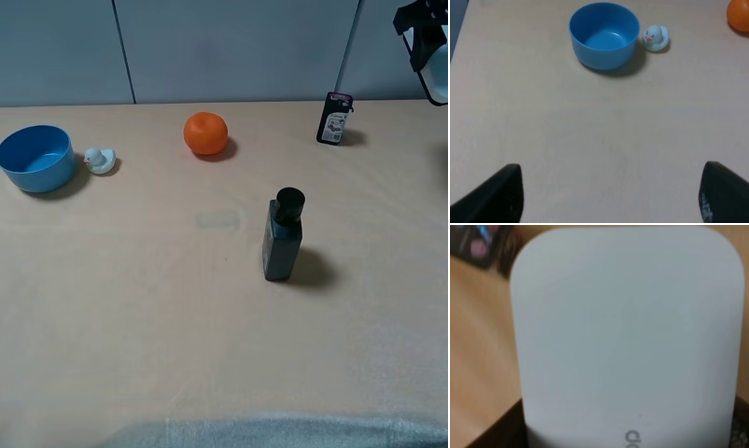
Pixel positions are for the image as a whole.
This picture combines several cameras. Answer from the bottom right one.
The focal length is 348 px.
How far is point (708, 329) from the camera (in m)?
0.095
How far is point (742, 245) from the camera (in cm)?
33.6
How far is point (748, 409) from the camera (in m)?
0.115
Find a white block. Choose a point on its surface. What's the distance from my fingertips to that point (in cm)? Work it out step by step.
Where the fingertips would meet: at (624, 417), depth ≈ 12.0 cm
White block: at (627, 349), depth ≈ 9.5 cm
Ahead = object depth - fingertip depth = 9.5 - 12.0 = -2.5 cm
Right of the fingertips ≈ 0.0 cm
Down from the fingertips ≈ -2.5 cm
Straight-line distance = sqrt(ahead^2 + right^2 + down^2) = sqrt((-2.5)^2 + 0.0^2 + (-2.5)^2) = 3.5 cm
